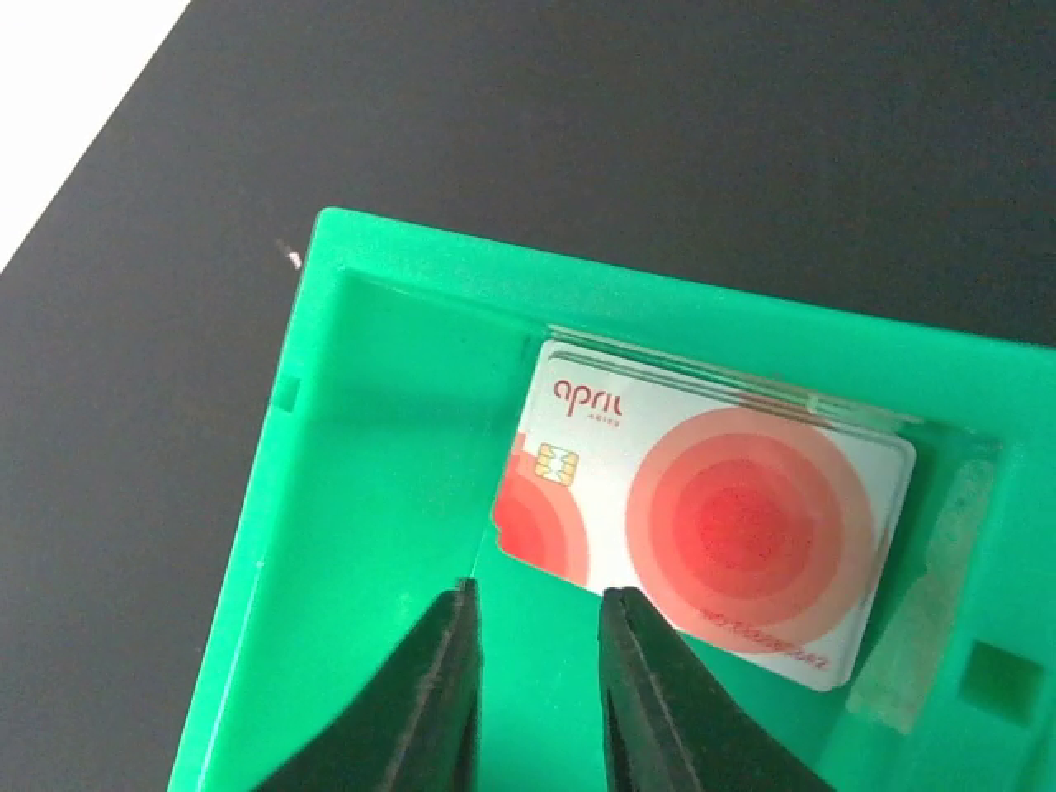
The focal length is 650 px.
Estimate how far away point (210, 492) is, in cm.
24.8
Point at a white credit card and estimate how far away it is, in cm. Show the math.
Position in the image: (650, 479)
Opposite edges: (510, 458), (879, 570)
Apparent span = √((879 - 510)² + (570 - 458)²) = 386 px
Actual span ≈ 9.1 cm
Depth = focal length · actual span / apparent span = 650 · 9.1 / 386 = 15.3 cm
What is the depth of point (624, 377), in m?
0.164
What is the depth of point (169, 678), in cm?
25.1
